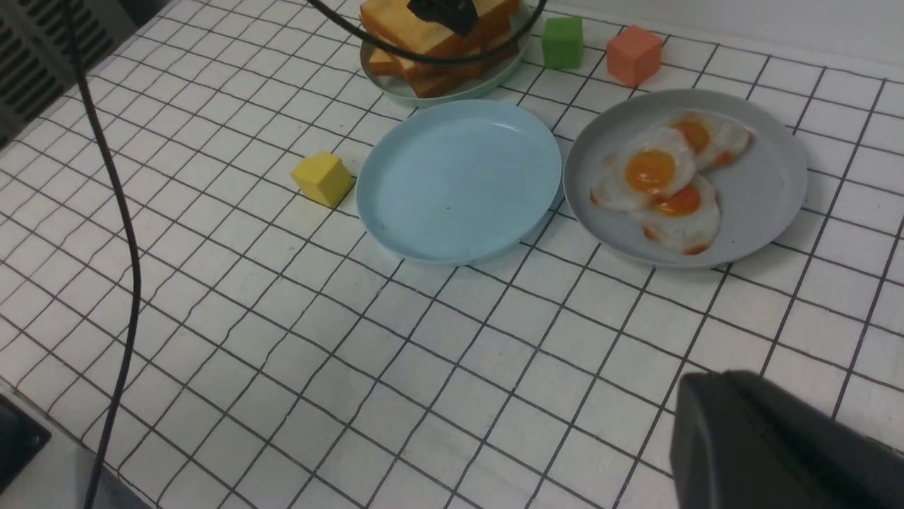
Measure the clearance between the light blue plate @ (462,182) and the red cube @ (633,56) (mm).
94 mm
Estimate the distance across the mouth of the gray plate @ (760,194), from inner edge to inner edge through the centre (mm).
170 mm
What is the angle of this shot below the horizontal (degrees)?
53 deg
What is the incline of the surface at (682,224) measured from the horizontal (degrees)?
5 deg
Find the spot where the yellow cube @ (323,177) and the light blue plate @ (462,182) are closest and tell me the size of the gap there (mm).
15 mm
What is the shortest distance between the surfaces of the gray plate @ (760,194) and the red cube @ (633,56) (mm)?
31 mm
